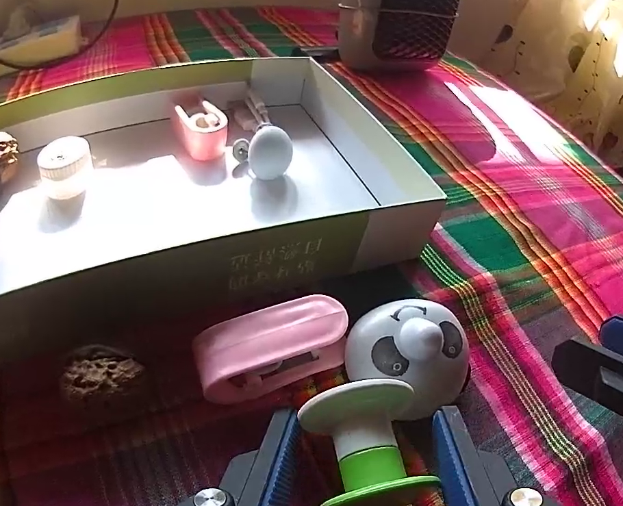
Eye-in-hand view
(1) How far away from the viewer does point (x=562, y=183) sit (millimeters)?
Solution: 273 mm
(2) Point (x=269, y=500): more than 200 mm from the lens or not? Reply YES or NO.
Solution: NO
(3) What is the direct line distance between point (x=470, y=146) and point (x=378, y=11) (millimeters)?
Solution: 134 mm
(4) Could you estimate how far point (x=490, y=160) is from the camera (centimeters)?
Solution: 27.2 cm
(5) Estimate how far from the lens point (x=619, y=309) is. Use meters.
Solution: 0.186 m
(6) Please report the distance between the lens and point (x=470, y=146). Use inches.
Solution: 11.0 in
